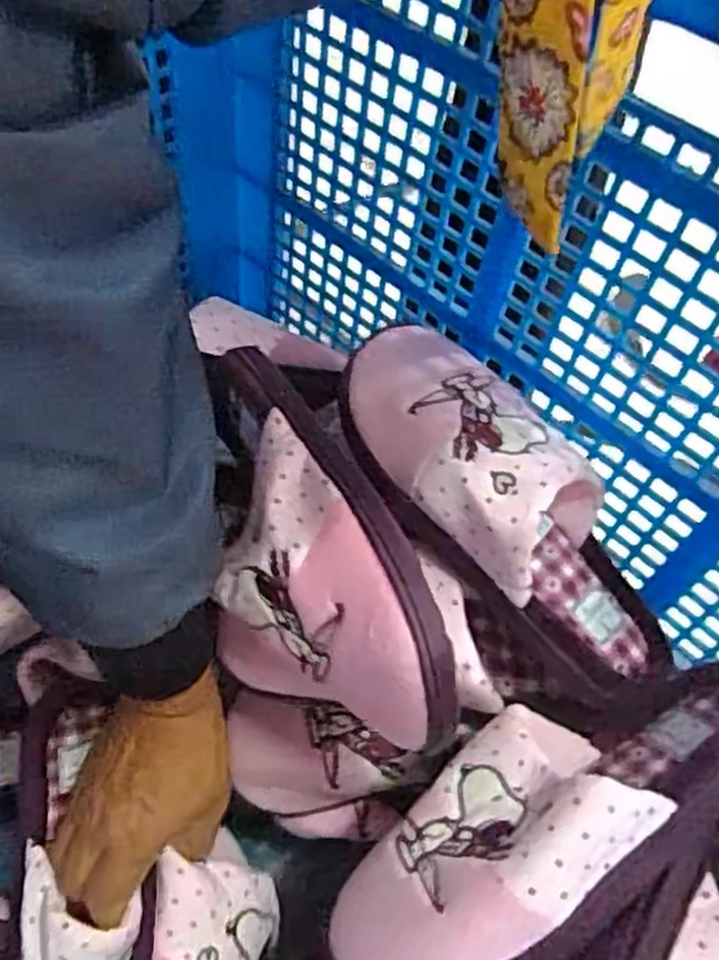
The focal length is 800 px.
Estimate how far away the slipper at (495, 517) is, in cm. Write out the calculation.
Edges: (344, 379), (670, 657)
True size parallel to the image plane ≈ 22.9 cm
Size in pixels = √((670 − 344)² + (657 − 379)²) = 428 px
Distance = focal length × true size / size in pixels = 800 × 22.9 / 428 = 42.8 cm
